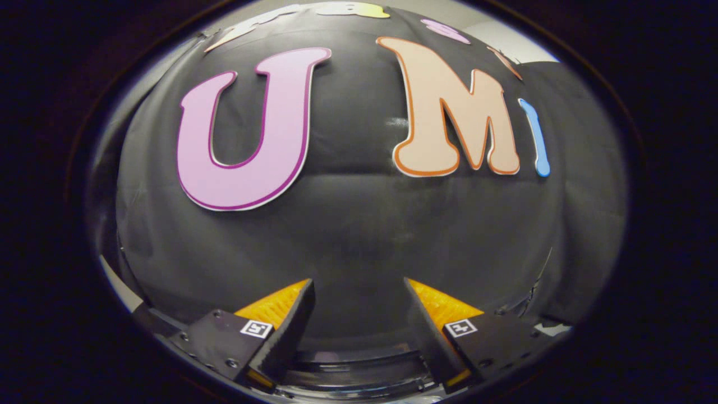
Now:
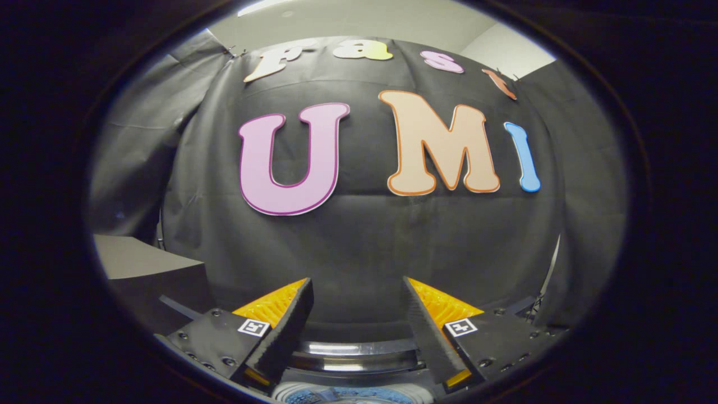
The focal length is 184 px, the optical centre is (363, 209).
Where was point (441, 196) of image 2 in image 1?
[461, 177]
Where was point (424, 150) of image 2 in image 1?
[443, 112]
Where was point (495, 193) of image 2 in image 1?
[514, 176]
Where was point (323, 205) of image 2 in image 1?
[291, 190]
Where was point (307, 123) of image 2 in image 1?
[265, 75]
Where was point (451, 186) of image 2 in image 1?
[475, 164]
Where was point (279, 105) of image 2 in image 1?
[234, 63]
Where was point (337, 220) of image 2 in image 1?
[312, 216]
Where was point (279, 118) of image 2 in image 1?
[229, 75]
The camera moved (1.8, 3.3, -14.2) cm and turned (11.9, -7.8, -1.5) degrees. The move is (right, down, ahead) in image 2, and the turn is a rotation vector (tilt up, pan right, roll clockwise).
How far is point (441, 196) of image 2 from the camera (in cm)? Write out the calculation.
Same point in image 1: (461, 177)
Lens distortion: too large to triangulate
Estimated depth ≈ 38.6 cm
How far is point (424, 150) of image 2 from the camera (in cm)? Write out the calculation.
Same point in image 1: (443, 112)
Lens distortion: too large to triangulate
Estimated depth ≈ 37.8 cm
